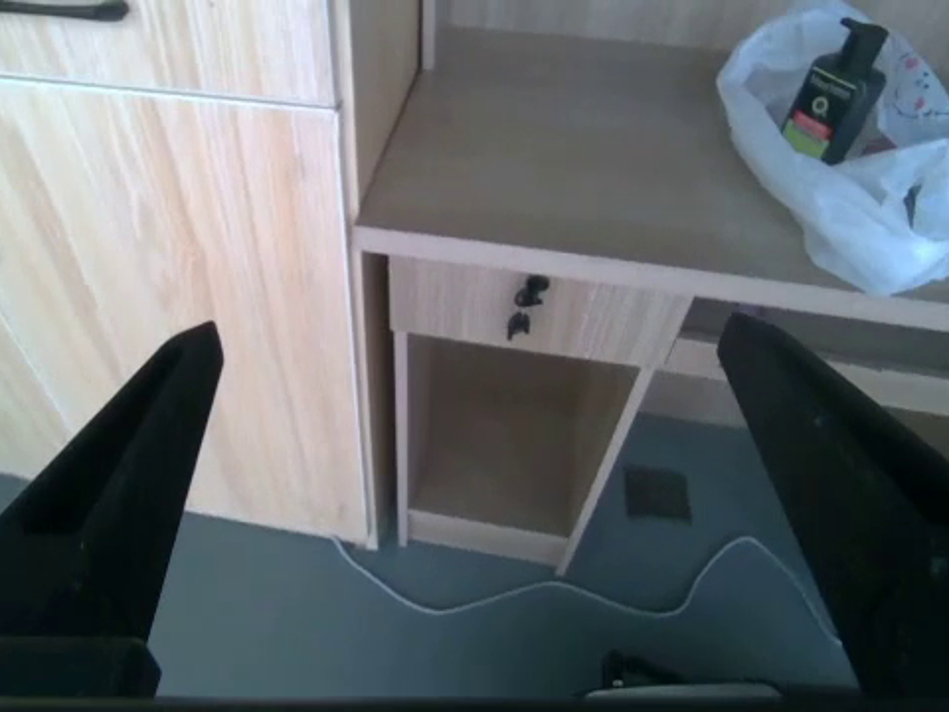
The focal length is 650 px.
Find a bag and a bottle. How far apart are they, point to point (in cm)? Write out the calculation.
Bag: at (888, 206), depth ≈ 51.6 cm
Bottle: at (845, 82), depth ≈ 59.8 cm
Difference across the image ≈ 14.0 cm
Depth difference = 59.8 - 51.6 = 8.2 cm
Total distance = √(difference across the image² + depth difference²) = √(14.0² + 8.2²) = 16.2 cm
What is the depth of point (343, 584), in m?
1.06
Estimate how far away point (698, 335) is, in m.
0.64
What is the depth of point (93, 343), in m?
0.78
